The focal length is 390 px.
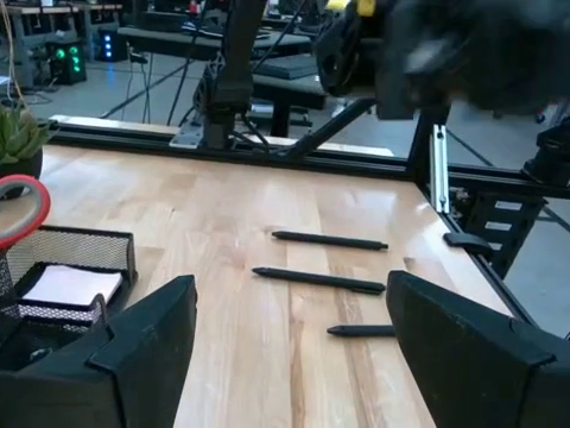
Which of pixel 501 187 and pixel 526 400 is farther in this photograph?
pixel 501 187

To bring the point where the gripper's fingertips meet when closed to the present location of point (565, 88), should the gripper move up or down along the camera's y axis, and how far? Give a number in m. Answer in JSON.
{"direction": "up", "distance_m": 0.077}

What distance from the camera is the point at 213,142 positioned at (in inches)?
26.67

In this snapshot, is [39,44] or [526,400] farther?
[39,44]

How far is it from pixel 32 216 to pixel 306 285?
26.0cm

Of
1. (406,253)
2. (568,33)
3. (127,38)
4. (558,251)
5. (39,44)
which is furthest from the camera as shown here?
(39,44)

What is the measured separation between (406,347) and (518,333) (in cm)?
3.2

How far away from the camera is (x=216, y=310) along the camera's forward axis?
353 mm

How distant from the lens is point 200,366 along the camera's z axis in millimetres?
295

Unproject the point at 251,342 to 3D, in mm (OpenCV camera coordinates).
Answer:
(-29, 109, 324)

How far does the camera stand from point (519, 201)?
0.71 m

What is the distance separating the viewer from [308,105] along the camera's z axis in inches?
42.56

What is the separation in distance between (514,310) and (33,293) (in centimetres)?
47.1

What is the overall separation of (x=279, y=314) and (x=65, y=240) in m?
0.21

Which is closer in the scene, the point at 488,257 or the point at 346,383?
the point at 346,383

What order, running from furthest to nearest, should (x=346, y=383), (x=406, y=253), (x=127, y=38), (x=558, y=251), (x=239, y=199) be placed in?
(x=558, y=251)
(x=127, y=38)
(x=239, y=199)
(x=406, y=253)
(x=346, y=383)

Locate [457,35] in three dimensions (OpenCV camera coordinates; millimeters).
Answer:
(84, -88, 196)

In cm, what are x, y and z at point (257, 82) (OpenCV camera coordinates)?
(-8.3, -38.0, 111.4)

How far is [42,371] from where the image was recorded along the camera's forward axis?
54 millimetres

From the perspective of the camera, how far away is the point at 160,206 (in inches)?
20.10

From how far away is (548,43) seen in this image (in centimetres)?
17.9

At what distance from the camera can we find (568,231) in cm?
255.1

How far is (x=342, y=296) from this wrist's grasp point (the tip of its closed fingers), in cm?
29.8

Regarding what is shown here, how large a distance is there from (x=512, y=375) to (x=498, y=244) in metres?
0.77

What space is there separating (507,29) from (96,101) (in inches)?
162.99

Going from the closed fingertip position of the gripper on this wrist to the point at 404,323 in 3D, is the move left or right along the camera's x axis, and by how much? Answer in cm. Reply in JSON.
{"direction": "right", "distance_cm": 2.9}

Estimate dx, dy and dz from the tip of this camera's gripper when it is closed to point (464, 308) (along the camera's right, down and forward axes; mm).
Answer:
(36, -1, -27)
